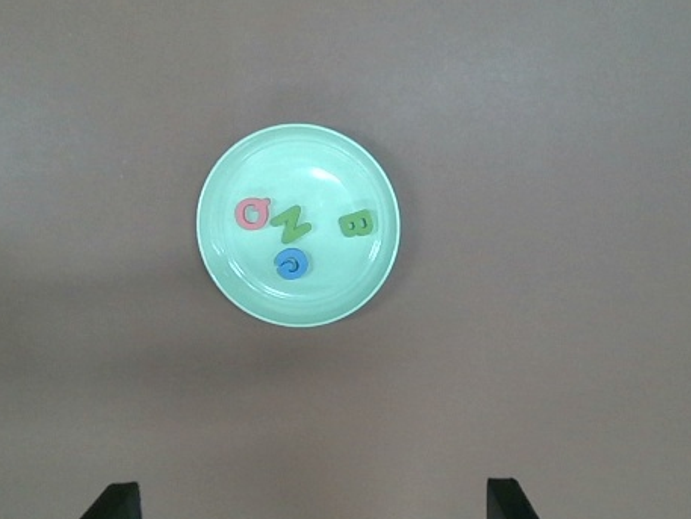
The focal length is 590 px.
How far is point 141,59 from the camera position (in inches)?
22.68

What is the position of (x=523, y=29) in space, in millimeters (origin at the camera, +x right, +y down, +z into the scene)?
(169, -217, 555)

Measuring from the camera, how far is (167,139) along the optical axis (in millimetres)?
588

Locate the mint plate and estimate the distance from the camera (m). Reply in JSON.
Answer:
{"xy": [306, 162], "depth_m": 0.580}

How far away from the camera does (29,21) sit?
0.57 meters

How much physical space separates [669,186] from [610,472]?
0.31m

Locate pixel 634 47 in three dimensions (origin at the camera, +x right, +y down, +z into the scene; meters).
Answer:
(0.273, -0.200, 0.552)

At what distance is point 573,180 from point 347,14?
0.27 meters

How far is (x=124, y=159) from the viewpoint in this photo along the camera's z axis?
59.3 cm

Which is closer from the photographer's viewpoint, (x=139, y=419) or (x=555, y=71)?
(x=555, y=71)

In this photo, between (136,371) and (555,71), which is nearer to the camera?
(555,71)

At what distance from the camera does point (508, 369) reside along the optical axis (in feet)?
2.00

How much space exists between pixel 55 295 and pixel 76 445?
0.17 metres

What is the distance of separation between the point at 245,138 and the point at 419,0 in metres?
0.21

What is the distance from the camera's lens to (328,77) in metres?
0.57

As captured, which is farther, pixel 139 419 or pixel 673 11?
pixel 139 419

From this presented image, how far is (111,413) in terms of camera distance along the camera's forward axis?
2.090ft

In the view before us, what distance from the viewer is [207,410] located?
63.1 cm
